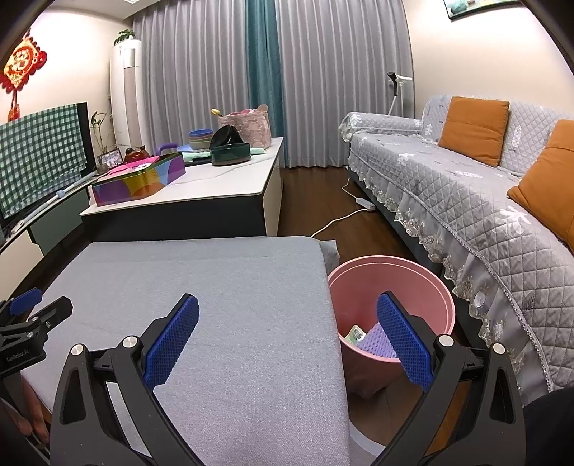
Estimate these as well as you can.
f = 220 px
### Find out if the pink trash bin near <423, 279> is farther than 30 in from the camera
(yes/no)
no

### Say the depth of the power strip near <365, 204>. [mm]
Approximately 1262 mm.

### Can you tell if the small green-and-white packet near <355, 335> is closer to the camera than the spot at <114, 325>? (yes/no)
no

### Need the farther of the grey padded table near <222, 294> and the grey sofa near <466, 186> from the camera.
The grey sofa lies farther out.

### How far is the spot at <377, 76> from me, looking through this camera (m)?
I'd estimate 1.681 m.

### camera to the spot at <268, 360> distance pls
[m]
Its depth is about 0.226 m.

